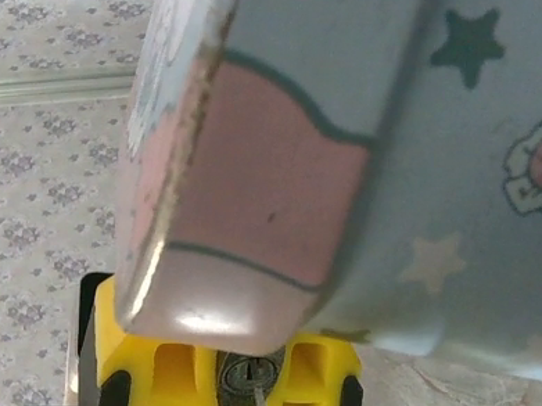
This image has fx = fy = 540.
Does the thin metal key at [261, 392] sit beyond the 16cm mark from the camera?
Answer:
No
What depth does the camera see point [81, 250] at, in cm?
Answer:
78.2cm
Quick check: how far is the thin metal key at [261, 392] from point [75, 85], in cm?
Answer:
84.2cm
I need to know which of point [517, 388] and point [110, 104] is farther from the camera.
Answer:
Point [110, 104]
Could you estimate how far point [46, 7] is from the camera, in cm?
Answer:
73.9cm
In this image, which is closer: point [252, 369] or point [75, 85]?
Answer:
Point [252, 369]
